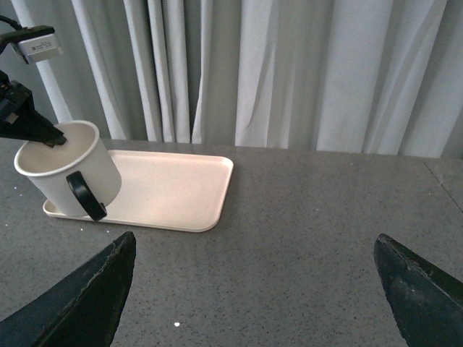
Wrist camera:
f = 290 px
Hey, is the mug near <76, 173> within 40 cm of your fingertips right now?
yes

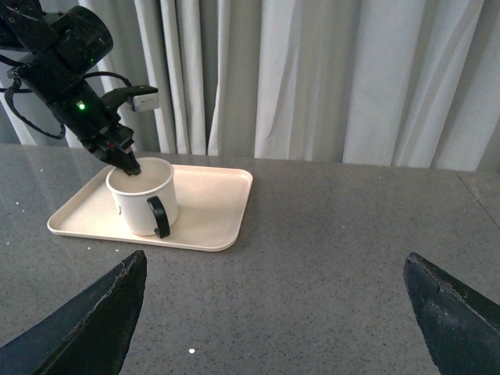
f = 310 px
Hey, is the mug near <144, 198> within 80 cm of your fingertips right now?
yes

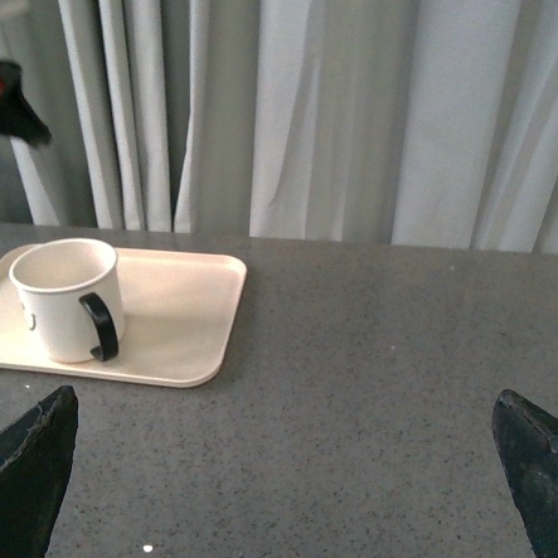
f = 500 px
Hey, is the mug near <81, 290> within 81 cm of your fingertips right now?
yes

